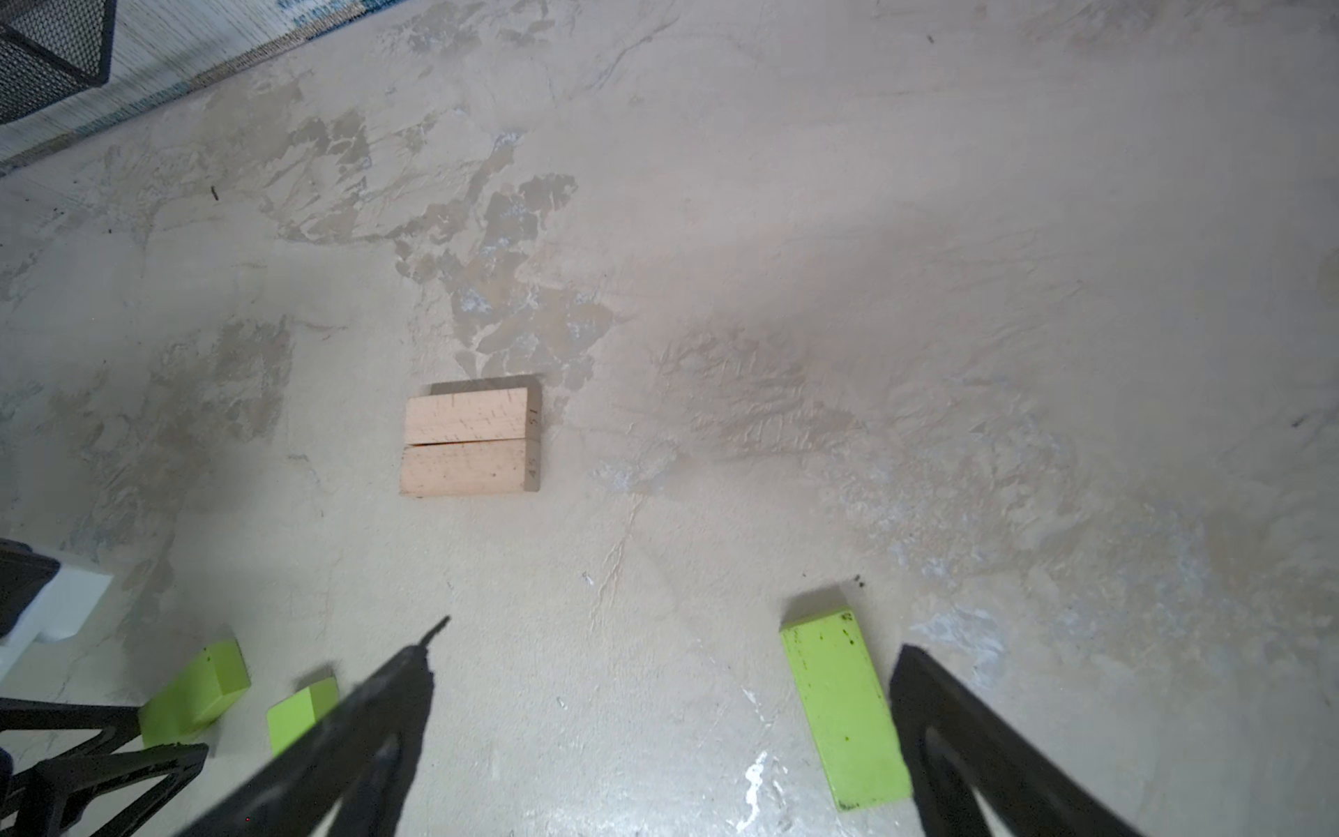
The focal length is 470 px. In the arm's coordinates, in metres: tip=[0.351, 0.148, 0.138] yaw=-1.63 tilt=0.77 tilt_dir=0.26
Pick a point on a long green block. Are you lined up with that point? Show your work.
Long green block: pixel (295, 713)
Spot straight below the gripper: (737, 607)
Offset right in the picture ≈ -0.226 m
Offset up in the picture ≈ -0.051 m
Picture right, in the arm's axes = (cos(yaw), sin(yaw)) = (cos(-1.63), sin(-1.63)) = (-0.059, -0.998)
Picture up, in the arm's axes = (-sin(yaw), cos(yaw)) = (0.998, -0.059)
Move = offset right × picture right + offset up × picture up = -0.226 × (-0.059, -0.998) + (-0.051) × (0.998, -0.059) = (-0.038, 0.229) m
New position = tip + move = (0.351, 0.148) + (-0.038, 0.229) = (0.313, 0.377) m
Distance to move = √((-0.038)² + 0.229²) = 0.232 m
Lined up (within 0.02 m)? 0.232 ≥ 0.02, so no
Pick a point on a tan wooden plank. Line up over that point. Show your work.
Tan wooden plank: pixel (490, 413)
Spot straight below the gripper: (737, 607)
Offset right in the picture ≈ -0.120 m
Offset up in the picture ≈ 0.086 m
Picture right, in the arm's axes = (cos(yaw), sin(yaw)) = (cos(-1.63), sin(-1.63)) = (-0.059, -0.998)
Picture up, in the arm's axes = (-sin(yaw), cos(yaw)) = (0.998, -0.059)
Move = offset right × picture right + offset up × picture up = -0.120 × (-0.059, -0.998) + 0.086 × (0.998, -0.059) = (0.093, 0.115) m
New position = tip + move = (0.351, 0.148) + (0.093, 0.115) = (0.444, 0.263) m
Distance to move = √(0.093² + 0.115²) = 0.148 m
Lined up to begin with (within 0.02 m)? 0.148 ≥ 0.02, so no
